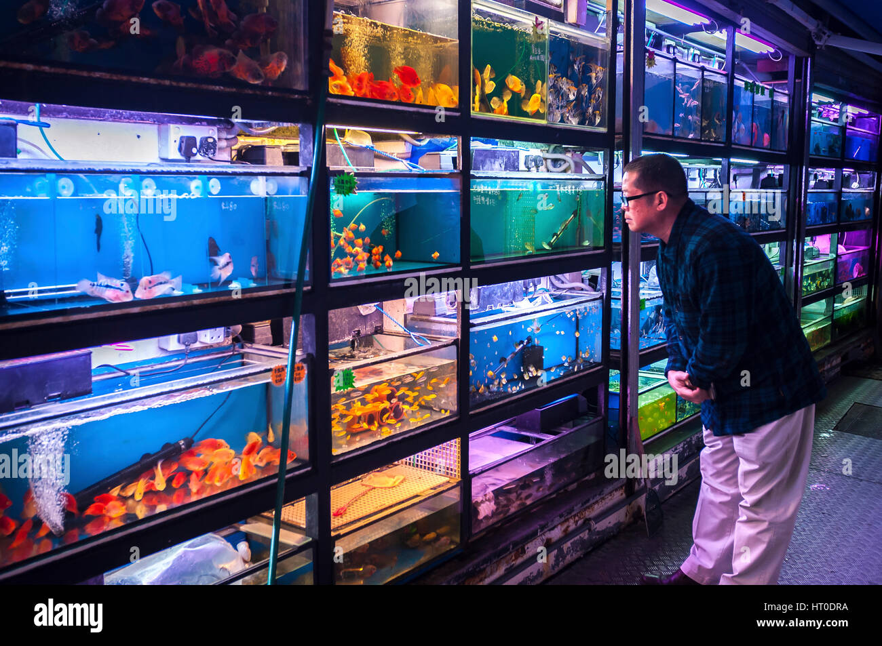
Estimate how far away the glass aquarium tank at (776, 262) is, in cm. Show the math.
Endpoints: (762, 244), (783, 282)
Physical size ~ 37.6 cm
Size in pixels = sqrt((783 - 762)**2 + (282 - 244)**2) = 43 px
Focal length ~ 760 px
Distance = focal length * physical size / size in pixels = 760 * 37.6 / 43 = 664.6 cm
